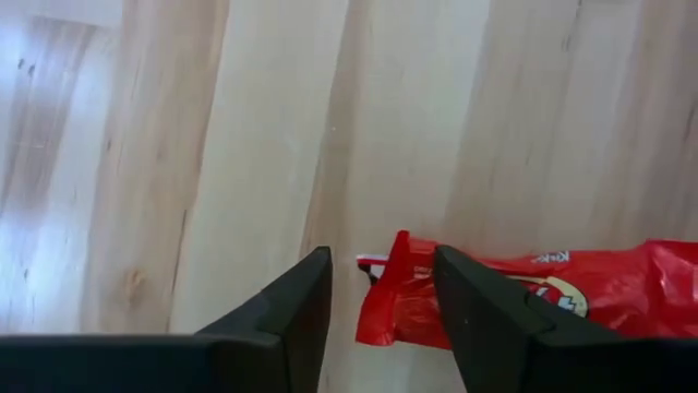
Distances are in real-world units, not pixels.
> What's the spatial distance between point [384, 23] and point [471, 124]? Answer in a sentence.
The straight-line distance between point [384, 23] and point [471, 124] is 4.3 centimetres.
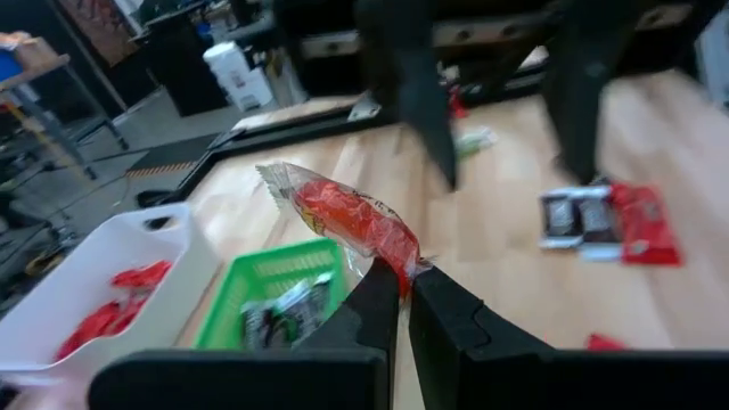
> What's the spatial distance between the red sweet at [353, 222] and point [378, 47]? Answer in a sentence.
The straight-line distance between the red sweet at [353, 222] and point [378, 47] is 8.5 centimetres.
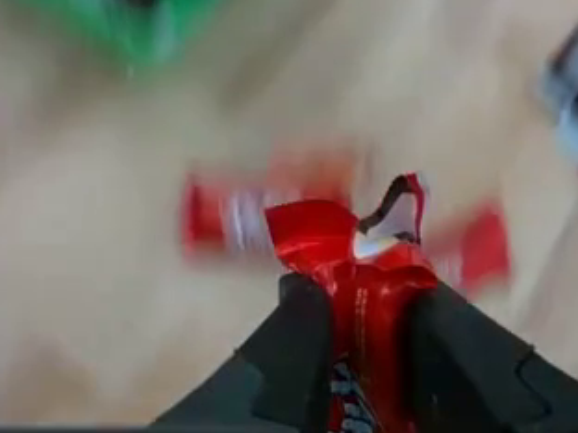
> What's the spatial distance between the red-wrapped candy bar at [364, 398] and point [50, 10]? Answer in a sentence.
The straight-line distance between the red-wrapped candy bar at [364, 398] and point [50, 10] is 23.6 centimetres.
